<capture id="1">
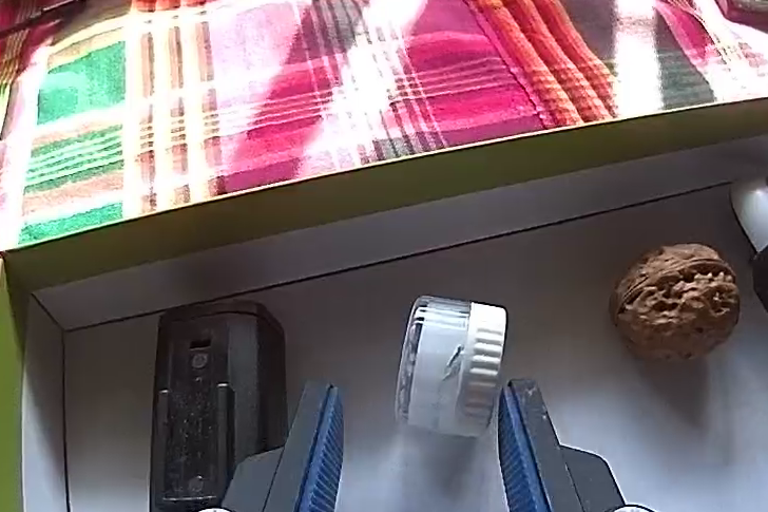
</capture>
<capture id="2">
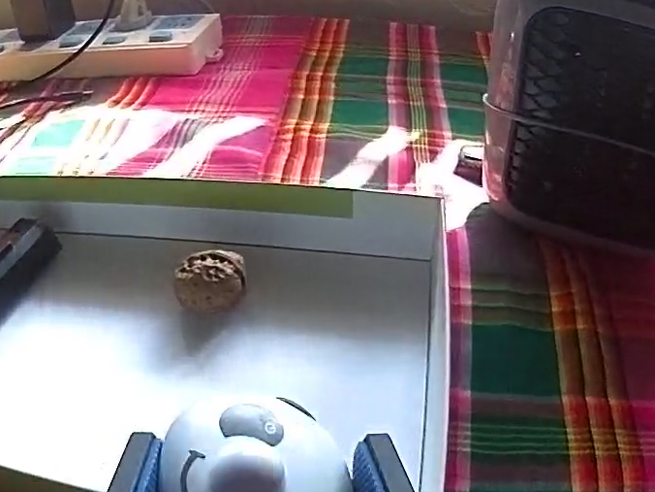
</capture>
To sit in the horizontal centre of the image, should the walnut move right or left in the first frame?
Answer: Left
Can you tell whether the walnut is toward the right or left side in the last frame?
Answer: Left
